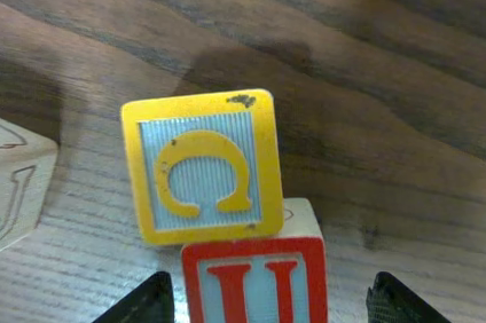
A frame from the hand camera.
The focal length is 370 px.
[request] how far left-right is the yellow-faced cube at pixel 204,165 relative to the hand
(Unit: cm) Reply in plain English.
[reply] The side offset from the fingertips to the yellow-faced cube at pixel 204,165 works out to 1.1 centimeters to the left.
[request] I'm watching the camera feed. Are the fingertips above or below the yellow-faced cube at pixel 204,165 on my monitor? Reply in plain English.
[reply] The fingertips appear below the yellow-faced cube at pixel 204,165 in the photo.
